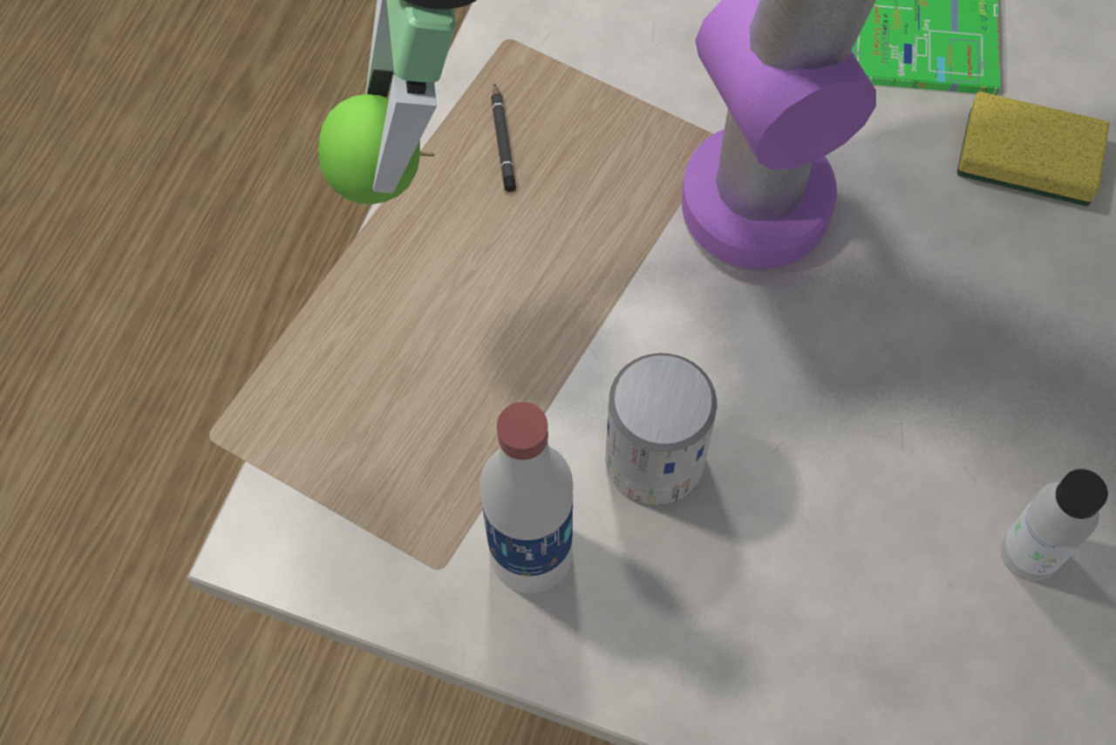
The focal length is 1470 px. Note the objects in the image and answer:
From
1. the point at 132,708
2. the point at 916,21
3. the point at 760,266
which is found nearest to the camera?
the point at 760,266

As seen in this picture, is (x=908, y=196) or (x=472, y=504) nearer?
(x=472, y=504)

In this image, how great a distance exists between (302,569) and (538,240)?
323mm

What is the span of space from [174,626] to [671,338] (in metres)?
1.063

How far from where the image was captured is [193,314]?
2.146m

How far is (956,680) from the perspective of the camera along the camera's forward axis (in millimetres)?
1022

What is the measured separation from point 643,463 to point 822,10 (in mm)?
322

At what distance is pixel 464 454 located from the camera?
1098 mm

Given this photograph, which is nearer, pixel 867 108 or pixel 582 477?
pixel 867 108

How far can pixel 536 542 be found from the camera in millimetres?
953

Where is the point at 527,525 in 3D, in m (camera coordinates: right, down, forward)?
(-0.020, 0.097, 0.926)

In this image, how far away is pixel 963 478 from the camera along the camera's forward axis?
1.088 m

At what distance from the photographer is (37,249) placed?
219.6cm

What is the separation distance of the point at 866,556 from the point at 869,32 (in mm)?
468

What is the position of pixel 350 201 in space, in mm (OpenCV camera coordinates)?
(-316, -259, 2229)

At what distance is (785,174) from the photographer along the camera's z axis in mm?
1087

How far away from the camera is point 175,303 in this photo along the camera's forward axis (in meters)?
2.155

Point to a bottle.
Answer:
[527, 503]
